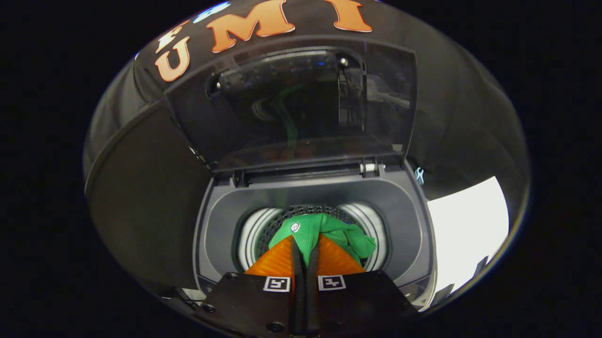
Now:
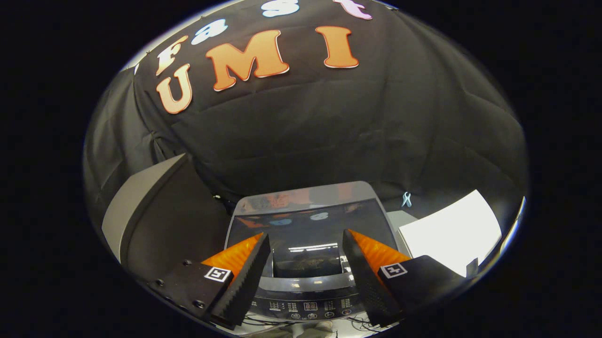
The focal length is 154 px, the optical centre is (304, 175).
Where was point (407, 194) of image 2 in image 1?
[420, 170]
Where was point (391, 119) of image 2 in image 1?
[408, 86]
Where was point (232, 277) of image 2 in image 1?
on the gripper
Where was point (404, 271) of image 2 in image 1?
on the gripper
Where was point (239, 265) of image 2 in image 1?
on the gripper
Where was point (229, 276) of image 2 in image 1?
on the gripper
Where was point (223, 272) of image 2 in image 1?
on the gripper
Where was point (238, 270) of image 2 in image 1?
on the gripper
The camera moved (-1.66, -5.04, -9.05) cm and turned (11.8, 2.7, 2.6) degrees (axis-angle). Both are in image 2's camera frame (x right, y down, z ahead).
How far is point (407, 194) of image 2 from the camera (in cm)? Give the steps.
Match in image 1: (420, 170)
Lens distortion: too large to triangulate
Depth ≈ 103.4 cm
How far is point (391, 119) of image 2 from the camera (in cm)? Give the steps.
Match in image 1: (408, 86)
Lens distortion: too large to triangulate
Depth ≈ 67.9 cm
